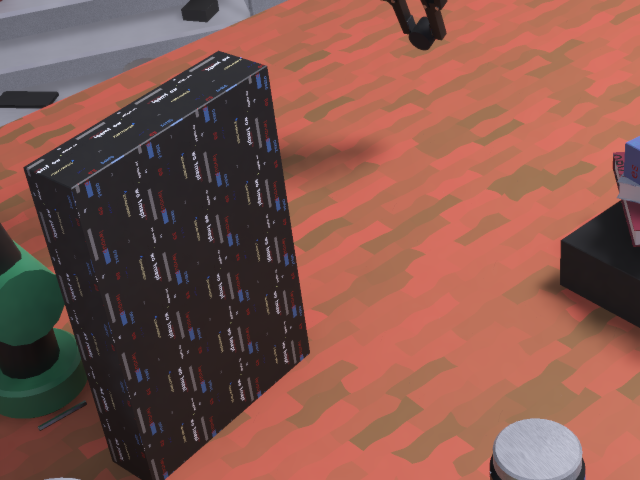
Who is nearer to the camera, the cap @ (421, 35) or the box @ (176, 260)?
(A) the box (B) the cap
A
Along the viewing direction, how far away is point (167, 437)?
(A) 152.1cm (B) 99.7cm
B
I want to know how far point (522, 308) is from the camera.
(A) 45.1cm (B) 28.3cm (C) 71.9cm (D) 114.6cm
D
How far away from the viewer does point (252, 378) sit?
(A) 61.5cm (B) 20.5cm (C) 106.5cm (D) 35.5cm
C
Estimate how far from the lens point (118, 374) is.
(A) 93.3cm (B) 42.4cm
A
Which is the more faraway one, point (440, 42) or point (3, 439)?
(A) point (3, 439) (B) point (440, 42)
B
